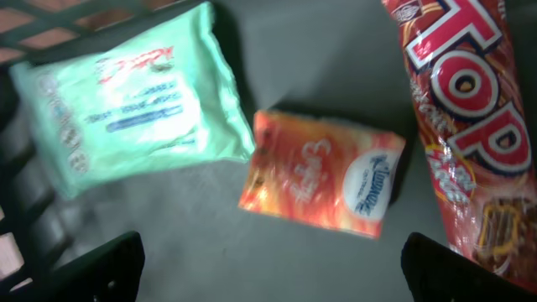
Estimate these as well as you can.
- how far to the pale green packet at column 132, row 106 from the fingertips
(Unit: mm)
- 110 mm.
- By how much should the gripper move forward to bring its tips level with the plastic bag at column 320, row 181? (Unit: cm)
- 4.6 cm.
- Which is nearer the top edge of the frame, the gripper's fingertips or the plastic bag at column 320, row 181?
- The plastic bag at column 320, row 181.
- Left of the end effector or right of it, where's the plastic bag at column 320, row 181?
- Right.
